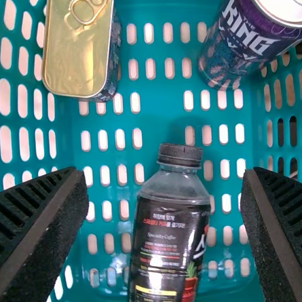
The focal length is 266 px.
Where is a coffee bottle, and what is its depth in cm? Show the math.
Position in the image: (166, 247)
Endpoints: (133, 228), (205, 237)
Size in the image = √((205 - 133)² + (237 - 228)²) = 73 px
Actual size ≈ 6.2 cm
Depth = focal length × actual size / size in the image = 266 × 6.2 / 73 = 22.6 cm
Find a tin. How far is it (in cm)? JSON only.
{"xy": [77, 56], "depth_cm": 22.3}
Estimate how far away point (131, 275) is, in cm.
22.6
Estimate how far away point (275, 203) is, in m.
0.095
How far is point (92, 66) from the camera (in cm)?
22.4
